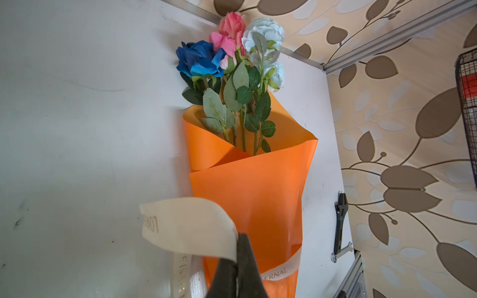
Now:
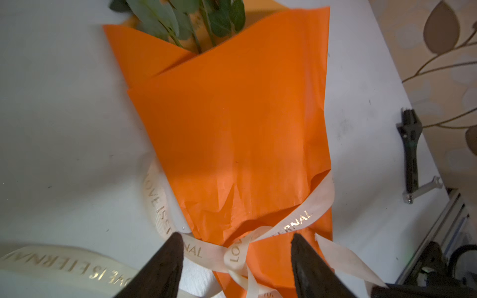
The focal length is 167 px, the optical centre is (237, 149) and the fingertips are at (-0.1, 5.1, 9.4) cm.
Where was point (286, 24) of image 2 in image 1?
[296, 151]
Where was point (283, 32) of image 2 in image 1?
[294, 155]
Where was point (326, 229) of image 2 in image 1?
[293, 283]
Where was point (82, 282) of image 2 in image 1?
out of view
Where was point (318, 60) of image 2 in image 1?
[306, 169]
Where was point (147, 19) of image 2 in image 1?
[210, 115]
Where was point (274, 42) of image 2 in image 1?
[288, 161]
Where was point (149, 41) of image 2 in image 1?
[213, 139]
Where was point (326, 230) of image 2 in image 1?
[293, 284]
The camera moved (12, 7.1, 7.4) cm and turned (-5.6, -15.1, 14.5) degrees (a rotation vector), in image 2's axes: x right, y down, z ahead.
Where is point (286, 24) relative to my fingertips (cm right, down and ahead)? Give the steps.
In image 1: (296, 151)
Lens distortion: small, but non-square pixels can throw off triangulation
Estimated depth ~ 18.5 cm
Right of the camera ~ 5.4 cm
Down from the camera ~ -13.0 cm
From the fingertips = (right, down, depth) - fingertips = (5.4, -13.0, 18.5) - (-0.1, 5.1, 9.4) = (5.5, -18.1, 9.1) cm
Is that point where the fingertips would close? no
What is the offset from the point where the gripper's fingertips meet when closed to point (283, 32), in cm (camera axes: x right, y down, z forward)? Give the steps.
In image 1: (294, 155)
Lens distortion: small, but non-square pixels can throw off triangulation
Estimated depth ~ 18.6 cm
Right of the camera ~ 5.2 cm
Down from the camera ~ -12.2 cm
From the fingertips = (right, down, depth) - fingertips = (5.2, -12.2, 18.6) - (-0.1, 5.1, 9.4) = (5.3, -17.3, 9.2) cm
Is that point where the fingertips would close? no
